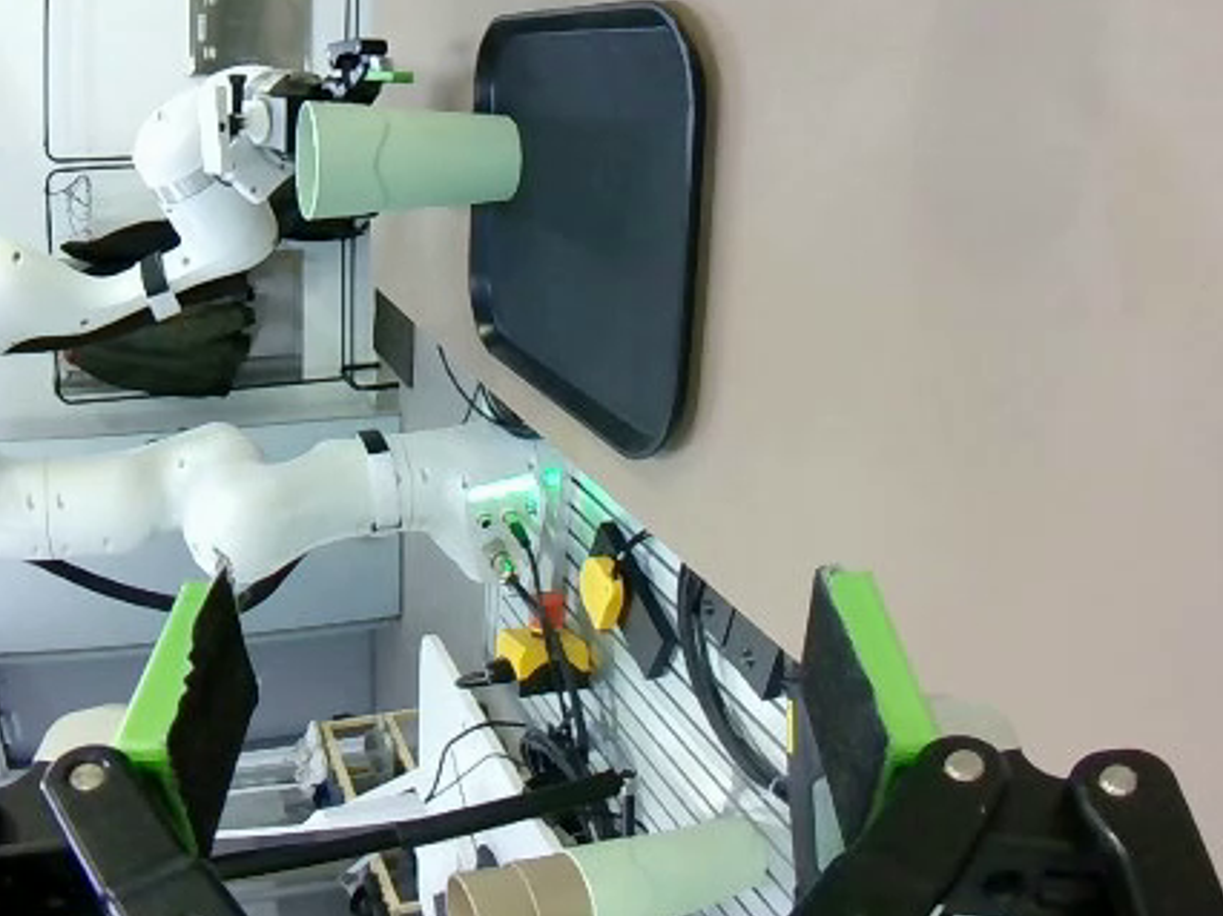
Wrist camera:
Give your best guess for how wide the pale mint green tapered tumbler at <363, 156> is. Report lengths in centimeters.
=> About 7.1 centimeters.
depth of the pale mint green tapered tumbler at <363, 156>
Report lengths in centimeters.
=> 71.4 centimeters or so.
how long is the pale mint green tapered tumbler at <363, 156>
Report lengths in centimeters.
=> About 16.5 centimeters.
